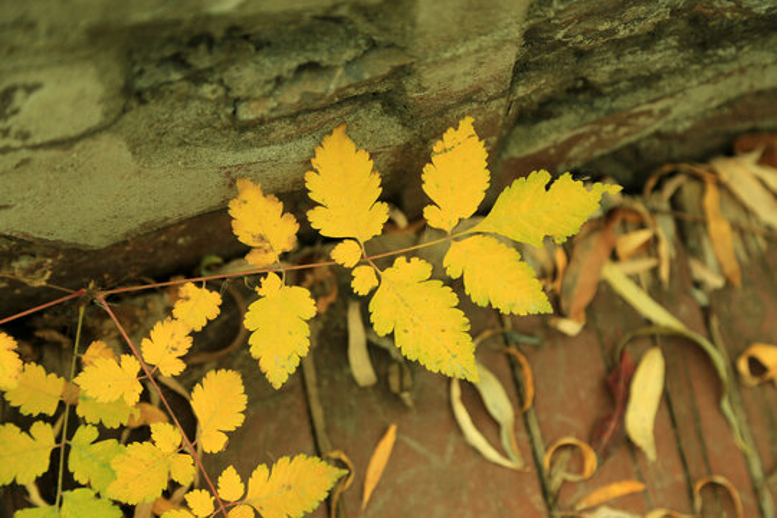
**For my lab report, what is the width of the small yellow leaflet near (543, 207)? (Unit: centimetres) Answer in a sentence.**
The estimated width of the small yellow leaflet near (543, 207) is 2.5 cm.

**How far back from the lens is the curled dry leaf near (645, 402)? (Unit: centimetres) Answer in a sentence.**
The image puts the curled dry leaf near (645, 402) at a depth of 45.7 cm.

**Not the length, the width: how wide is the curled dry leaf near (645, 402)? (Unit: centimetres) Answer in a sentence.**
The width of the curled dry leaf near (645, 402) is 1.3 cm.

